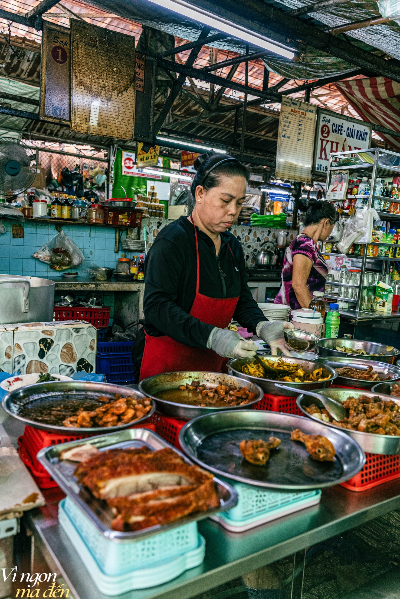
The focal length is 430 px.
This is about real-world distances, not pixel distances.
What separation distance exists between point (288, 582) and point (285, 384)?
1.02m

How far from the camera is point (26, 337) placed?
9.46 ft

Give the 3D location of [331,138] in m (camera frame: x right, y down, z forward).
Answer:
(1.85, -2.26, 6.01)

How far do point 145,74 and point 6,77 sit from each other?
256 cm

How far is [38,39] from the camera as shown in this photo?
5.73 m

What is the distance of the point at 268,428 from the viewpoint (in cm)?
149

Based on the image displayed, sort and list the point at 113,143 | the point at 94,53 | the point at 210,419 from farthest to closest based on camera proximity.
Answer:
the point at 113,143 → the point at 94,53 → the point at 210,419

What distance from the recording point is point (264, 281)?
7400 mm

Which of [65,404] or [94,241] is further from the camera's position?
[94,241]

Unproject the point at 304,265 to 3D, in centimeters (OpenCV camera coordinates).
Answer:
(95, -30, 387)

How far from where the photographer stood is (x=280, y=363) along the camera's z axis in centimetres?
209

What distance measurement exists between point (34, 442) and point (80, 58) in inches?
145

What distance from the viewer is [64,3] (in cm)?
502

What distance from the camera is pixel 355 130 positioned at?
21.1 feet

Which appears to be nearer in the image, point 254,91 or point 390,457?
point 390,457

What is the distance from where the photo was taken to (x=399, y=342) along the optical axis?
6.20m

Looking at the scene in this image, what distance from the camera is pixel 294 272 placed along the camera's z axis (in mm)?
3904

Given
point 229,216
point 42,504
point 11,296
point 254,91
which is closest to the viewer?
point 42,504

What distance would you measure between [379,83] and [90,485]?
6.41m

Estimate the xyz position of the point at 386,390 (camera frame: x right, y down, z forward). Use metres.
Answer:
(0.86, 0.42, 1.98)

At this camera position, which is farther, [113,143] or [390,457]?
[113,143]

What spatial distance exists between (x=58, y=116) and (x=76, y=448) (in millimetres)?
3541

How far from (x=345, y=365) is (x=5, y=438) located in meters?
1.68
